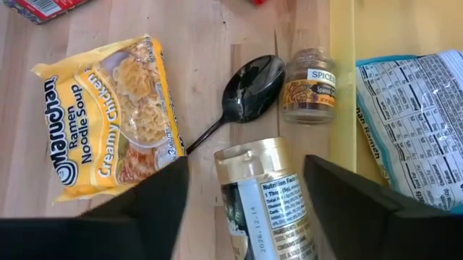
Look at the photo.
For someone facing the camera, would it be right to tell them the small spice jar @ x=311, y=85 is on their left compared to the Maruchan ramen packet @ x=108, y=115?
yes
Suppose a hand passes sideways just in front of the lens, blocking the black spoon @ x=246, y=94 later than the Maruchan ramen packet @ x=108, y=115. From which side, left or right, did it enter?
left
